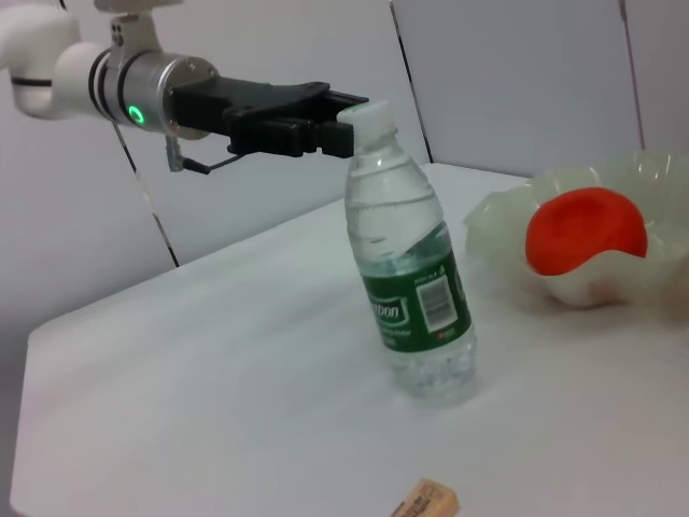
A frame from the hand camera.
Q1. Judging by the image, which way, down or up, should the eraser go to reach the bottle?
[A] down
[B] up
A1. B

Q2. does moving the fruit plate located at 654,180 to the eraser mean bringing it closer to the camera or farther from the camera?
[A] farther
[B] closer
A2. B

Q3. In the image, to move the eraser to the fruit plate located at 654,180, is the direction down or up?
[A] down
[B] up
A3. B

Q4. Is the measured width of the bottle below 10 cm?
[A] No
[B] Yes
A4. B

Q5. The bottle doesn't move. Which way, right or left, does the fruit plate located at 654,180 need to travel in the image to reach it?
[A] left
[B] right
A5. A

